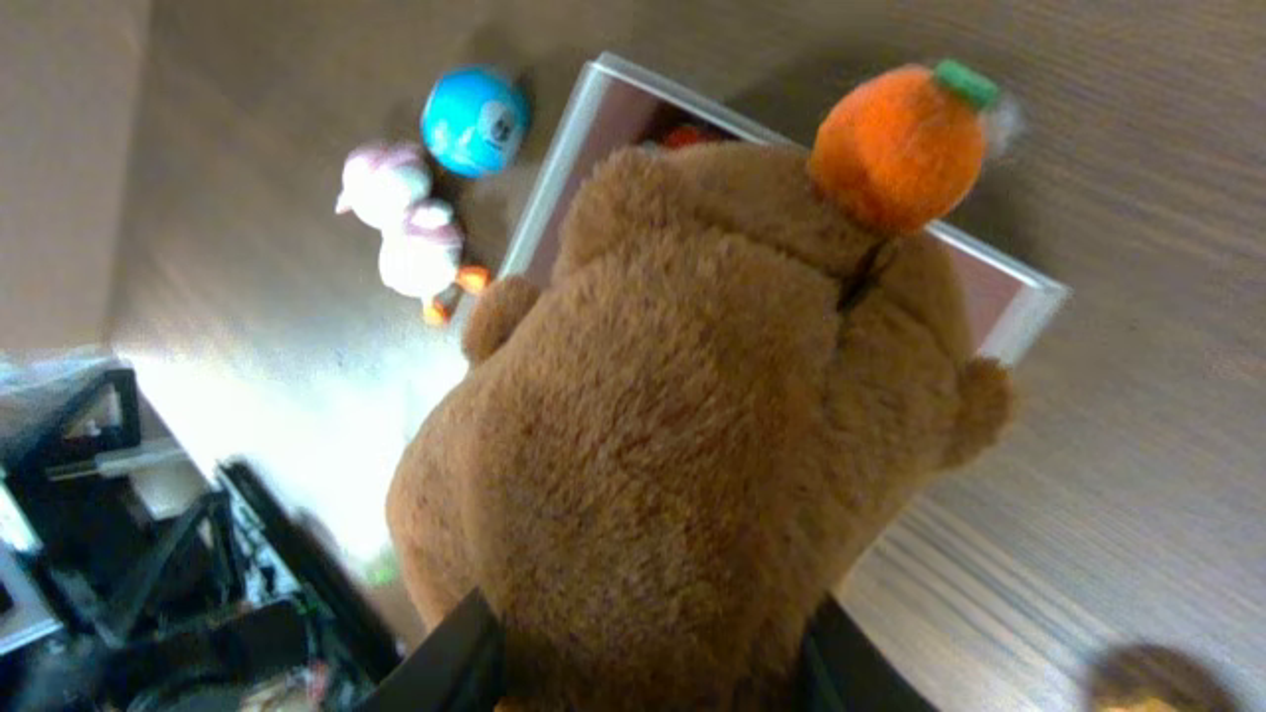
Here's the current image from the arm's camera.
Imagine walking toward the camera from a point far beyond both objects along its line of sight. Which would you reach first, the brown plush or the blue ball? The blue ball.
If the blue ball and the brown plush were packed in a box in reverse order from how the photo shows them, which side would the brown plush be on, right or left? Left.
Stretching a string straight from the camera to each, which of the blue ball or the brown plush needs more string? The blue ball.
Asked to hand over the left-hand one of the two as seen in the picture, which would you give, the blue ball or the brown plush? The blue ball.
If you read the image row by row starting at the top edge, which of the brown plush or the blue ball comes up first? The blue ball.
